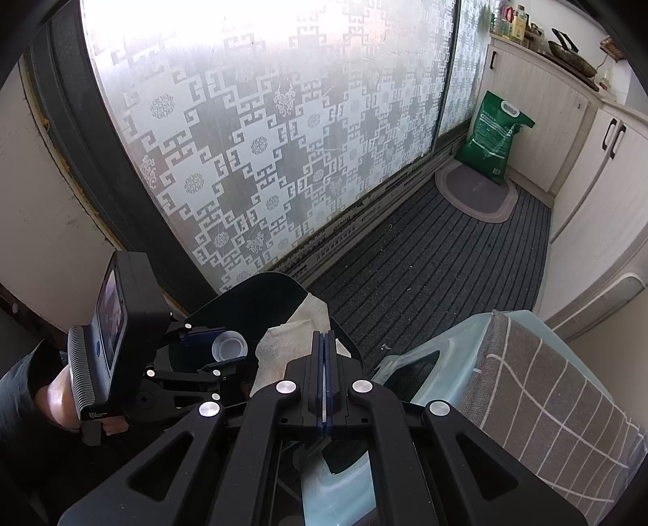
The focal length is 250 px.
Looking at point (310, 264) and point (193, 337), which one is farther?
point (310, 264)

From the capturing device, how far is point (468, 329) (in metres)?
0.194

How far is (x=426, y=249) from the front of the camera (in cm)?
72.2

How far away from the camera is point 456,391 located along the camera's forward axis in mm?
135

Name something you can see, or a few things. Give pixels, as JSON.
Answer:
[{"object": "grey checked cloth", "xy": [539, 389]}]

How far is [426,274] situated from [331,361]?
651 millimetres

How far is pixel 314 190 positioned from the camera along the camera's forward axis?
0.481 metres

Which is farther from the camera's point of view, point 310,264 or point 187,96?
point 310,264

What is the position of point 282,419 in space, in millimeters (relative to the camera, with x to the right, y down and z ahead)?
(-13, 46, 68)

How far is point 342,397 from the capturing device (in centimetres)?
7.7

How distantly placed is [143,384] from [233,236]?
298 millimetres

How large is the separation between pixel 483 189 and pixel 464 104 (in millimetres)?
483

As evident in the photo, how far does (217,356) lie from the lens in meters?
0.243

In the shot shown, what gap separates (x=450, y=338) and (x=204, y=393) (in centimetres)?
23.1

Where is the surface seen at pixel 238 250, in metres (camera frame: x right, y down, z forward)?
(-0.150, -0.040, 0.423)

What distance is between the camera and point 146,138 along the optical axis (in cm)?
19.0

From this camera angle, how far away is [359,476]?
0.133m

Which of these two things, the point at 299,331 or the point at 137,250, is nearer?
the point at 299,331
